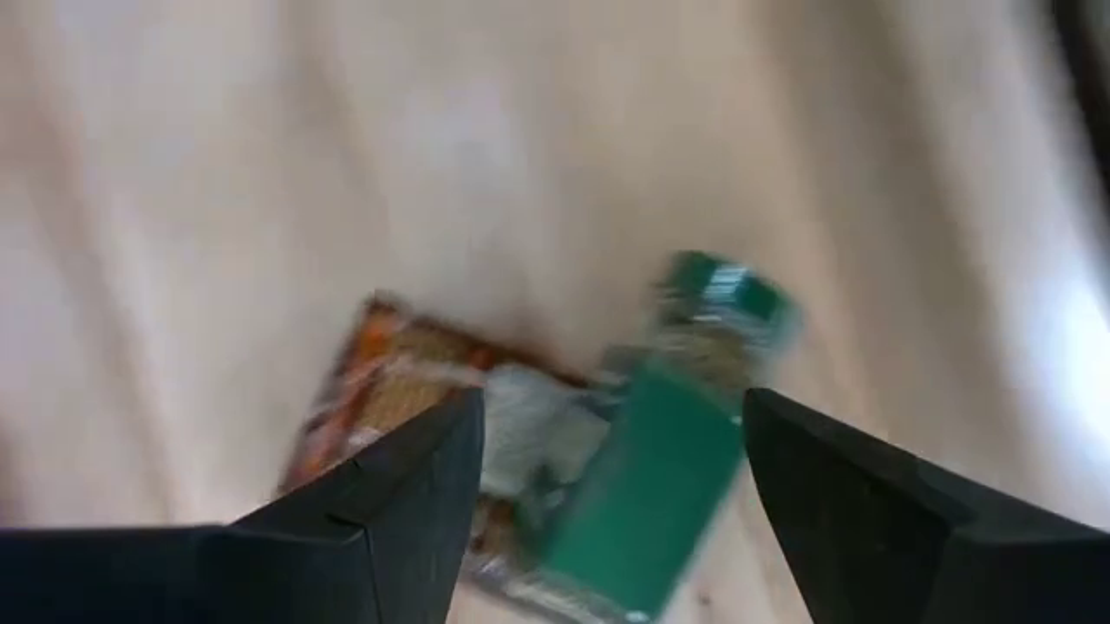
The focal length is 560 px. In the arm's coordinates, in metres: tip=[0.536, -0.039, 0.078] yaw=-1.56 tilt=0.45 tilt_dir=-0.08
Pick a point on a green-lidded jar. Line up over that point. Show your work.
Green-lidded jar: pixel (668, 458)
Spot straight below the gripper: (583, 389)
Offset right in the image ~ 0.020 m
Offset up in the image ~ -0.016 m
Image right, in the arm's axes = (cos(yaw), sin(yaw)) = (cos(-1.56), sin(-1.56)) = (0.011, -1.000)
Image up, in the arm's axes = (-sin(yaw), cos(yaw)) = (1.000, 0.011)
Move = offset right * image right + offset up * image up = 0.020 * (0.011, -1.000) + (-0.016) * (1.000, 0.011) = (-0.016, -0.020) m
Goal = tip + move = (0.536, -0.039) + (-0.016, -0.020) = (0.520, -0.059) m
Distance to move = sqrt((-0.016)**2 + (-0.020)**2) = 0.026 m
Lined up already (within 0.02 m)? 0.026 >= 0.02, so no
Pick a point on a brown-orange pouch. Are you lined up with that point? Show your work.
Brown-orange pouch: pixel (398, 385)
Spot straight below the gripper: (583, 389)
Offset right in the image ~ -0.061 m
Offset up in the image ~ 0.001 m
Image right, in the arm's axes = (cos(yaw), sin(yaw)) = (cos(-1.56), sin(-1.56)) = (0.011, -1.000)
Image up, in the arm's axes = (-sin(yaw), cos(yaw)) = (1.000, 0.011)
Move = offset right * image right + offset up * image up = -0.061 * (0.011, -1.000) + 0.001 * (1.000, 0.011) = (0.000, 0.061) m
Goal = tip + move = (0.536, -0.039) + (0.000, 0.061) = (0.536, 0.022) m
Distance to move = sqrt(0.000**2 + 0.061**2) = 0.061 m
Lined up (within 0.02 m)? 0.061 >= 0.02, so no
